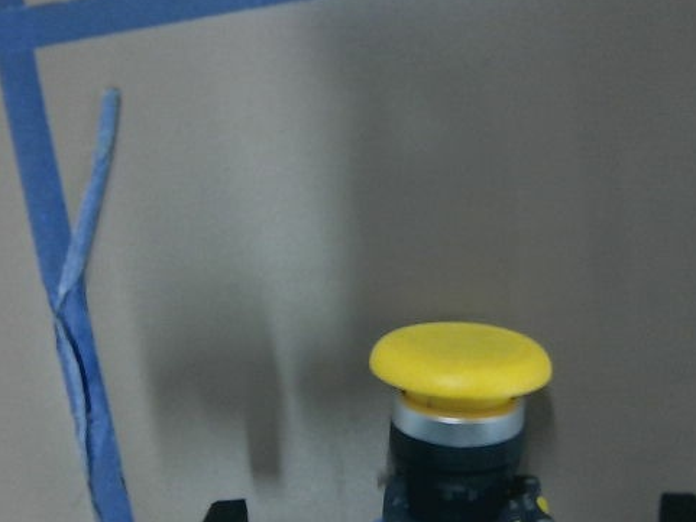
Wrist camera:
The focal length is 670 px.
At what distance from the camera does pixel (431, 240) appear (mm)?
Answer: 171
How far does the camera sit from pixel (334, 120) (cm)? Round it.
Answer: 17
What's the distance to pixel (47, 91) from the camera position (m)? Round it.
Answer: 0.18
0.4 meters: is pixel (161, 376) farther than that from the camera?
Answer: Nope
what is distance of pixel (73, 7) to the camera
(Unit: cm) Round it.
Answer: 17
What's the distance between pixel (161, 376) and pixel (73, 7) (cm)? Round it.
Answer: 10
